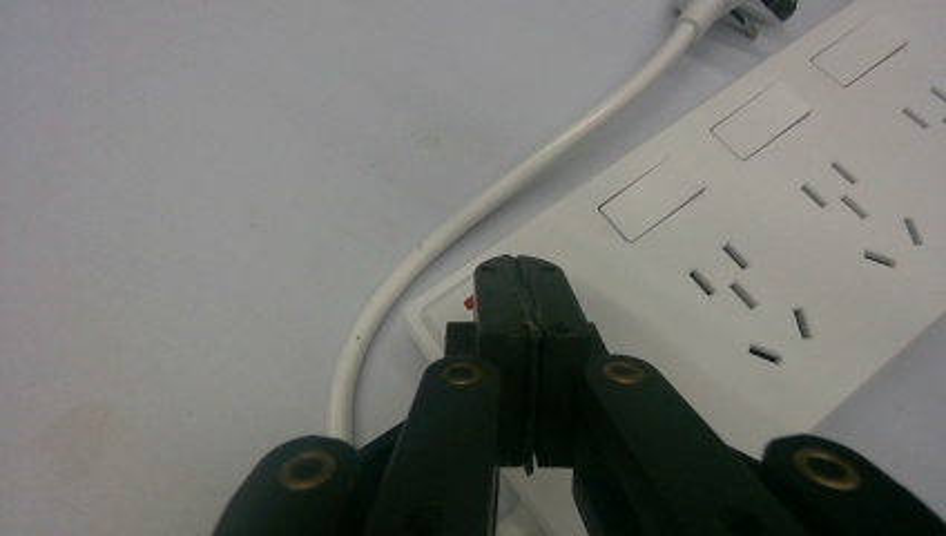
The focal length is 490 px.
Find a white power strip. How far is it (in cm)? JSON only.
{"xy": [746, 249], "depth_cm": 13.0}
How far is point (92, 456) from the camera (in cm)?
14.2
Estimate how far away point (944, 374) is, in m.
0.142
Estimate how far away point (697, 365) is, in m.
0.120
